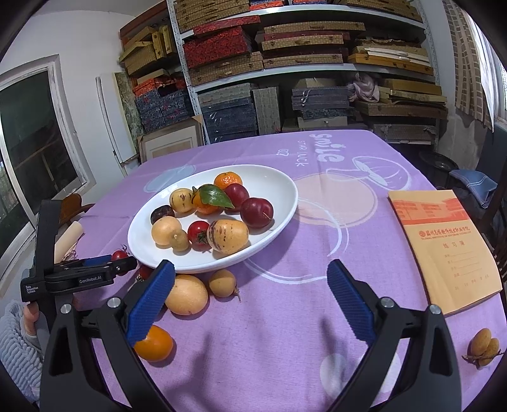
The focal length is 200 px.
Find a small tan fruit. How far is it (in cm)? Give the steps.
Pixel: (222, 283)
Endpoints: (209, 288), (236, 282)
Span in the image = √((236 − 209)² + (288 − 282)²) = 28 px
True span ≈ 2.7 cm
Distance = focal length × true span ÷ span in the image = 200 × 2.7 ÷ 28 = 19.3 cm
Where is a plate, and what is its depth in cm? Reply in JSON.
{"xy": [279, 187], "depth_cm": 30.2}
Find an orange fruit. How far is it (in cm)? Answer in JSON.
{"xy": [154, 344], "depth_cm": 12.4}
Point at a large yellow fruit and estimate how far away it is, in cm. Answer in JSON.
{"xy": [187, 295], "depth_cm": 16.8}
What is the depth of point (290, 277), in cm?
19.6
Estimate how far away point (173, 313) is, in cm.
17.9
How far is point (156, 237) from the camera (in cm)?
24.4
